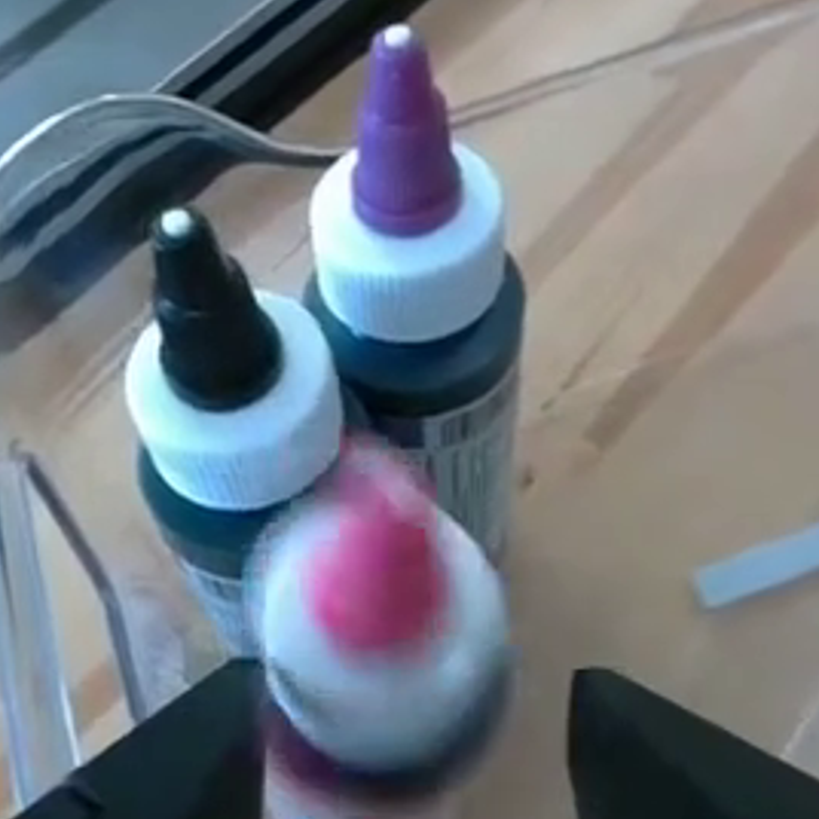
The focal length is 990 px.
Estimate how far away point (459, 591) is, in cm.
10.2
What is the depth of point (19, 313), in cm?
25.7
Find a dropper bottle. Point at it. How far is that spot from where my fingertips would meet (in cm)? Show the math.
Where the fingertips would meet: at (438, 716), depth: about 11.0 cm
Dropper bottle: at (227, 383), depth: about 11.4 cm
Forward = object depth - fingertip depth = 11.4 - 11.0 = 0.4 cm
Right of the fingertips: about -2.4 cm
Down from the fingertips: about -3.7 cm
Total distance = sqrt(forward^2 + right^2 + down^2) = sqrt(0.4^2 + (-2.4)^2 + (-3.7)^2) = 4.4 cm
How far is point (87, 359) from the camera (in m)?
0.26
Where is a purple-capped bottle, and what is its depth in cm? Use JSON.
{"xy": [417, 279], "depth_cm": 12.3}
